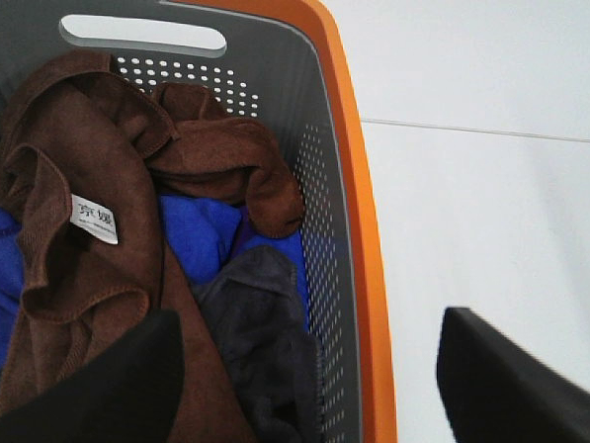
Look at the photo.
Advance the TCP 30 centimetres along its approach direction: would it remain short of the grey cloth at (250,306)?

No.

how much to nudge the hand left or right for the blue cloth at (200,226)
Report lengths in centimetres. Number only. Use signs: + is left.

7.8

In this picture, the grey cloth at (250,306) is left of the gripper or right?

left

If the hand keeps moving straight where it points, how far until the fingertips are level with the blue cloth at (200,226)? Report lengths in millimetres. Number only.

235

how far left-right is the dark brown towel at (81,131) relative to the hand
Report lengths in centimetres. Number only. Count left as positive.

15.6

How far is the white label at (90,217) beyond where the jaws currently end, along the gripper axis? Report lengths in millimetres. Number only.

175

